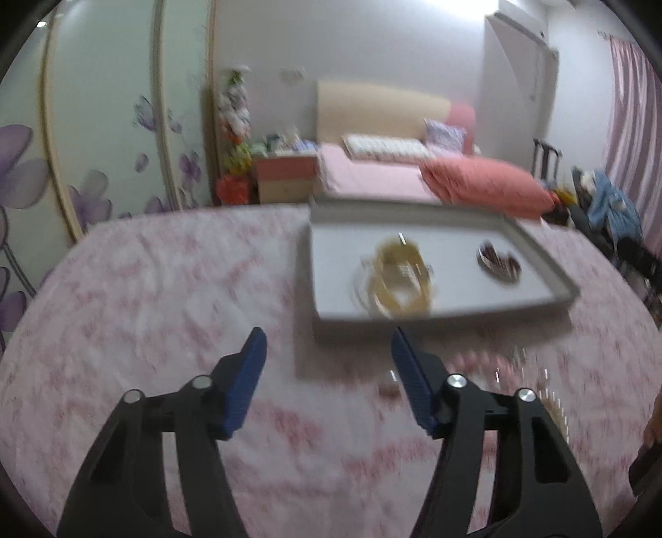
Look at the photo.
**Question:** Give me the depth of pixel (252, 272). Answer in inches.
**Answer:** 9.9 inches, roughly.

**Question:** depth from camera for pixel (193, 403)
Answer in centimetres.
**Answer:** Pixel (193, 403) sits about 5.9 centimetres away.

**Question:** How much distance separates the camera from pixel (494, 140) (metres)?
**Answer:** Estimated at 1.978 metres.

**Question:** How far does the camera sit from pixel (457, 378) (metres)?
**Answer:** Maybe 0.073 metres.

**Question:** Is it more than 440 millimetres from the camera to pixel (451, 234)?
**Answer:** No

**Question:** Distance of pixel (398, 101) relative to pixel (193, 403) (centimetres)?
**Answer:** Looks like 226.9 centimetres.

